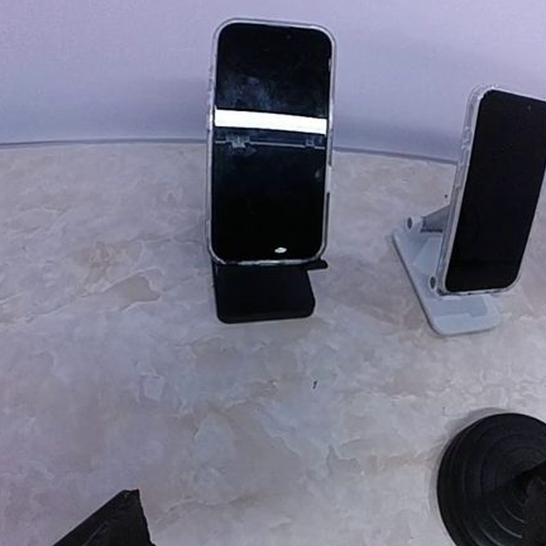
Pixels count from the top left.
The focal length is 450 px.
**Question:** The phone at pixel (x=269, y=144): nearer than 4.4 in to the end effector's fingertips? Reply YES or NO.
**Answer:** NO

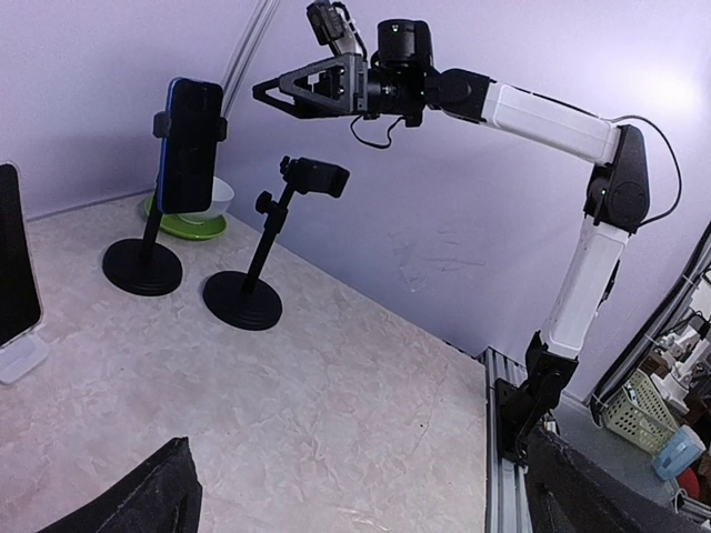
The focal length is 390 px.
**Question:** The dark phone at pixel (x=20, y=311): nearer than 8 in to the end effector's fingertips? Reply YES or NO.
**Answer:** NO

